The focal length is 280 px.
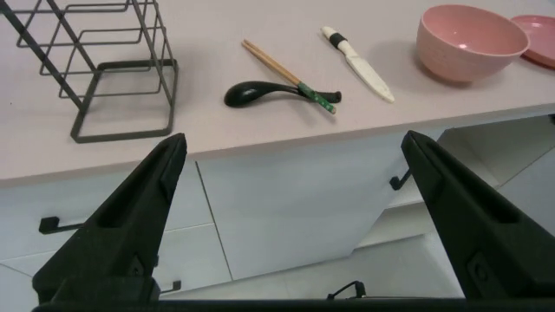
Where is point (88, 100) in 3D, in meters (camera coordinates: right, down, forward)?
(-0.262, -0.083, 0.396)

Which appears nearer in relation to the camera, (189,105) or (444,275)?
(189,105)

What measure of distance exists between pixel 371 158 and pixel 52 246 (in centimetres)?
57.1

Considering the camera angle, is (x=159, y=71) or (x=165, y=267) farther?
(x=165, y=267)

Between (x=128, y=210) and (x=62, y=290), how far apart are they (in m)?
0.029

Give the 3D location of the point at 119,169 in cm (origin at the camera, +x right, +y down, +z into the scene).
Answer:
(-18.8, 1.2, 34.1)

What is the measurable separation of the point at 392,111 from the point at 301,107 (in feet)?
0.421

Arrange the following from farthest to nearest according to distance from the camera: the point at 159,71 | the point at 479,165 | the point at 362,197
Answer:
1. the point at 479,165
2. the point at 362,197
3. the point at 159,71

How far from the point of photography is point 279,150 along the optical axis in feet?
1.217

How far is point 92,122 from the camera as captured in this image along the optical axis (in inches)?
14.74

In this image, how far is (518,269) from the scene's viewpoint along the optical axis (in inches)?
2.66

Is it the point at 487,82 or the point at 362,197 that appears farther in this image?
the point at 362,197

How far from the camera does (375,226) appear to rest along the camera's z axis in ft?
3.209

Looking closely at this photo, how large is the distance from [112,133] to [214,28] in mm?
291

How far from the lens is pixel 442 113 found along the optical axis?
40.3 centimetres

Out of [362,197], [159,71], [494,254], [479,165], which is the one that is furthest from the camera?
[479,165]

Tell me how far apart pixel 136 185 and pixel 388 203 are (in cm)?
63.2

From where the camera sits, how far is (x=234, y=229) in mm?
576

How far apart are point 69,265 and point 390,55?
1.768 ft

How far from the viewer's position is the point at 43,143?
0.350 meters

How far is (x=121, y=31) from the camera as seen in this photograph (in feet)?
1.691

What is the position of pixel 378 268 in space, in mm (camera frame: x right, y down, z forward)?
(367, 391, 1027)

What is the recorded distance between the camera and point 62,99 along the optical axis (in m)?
0.398
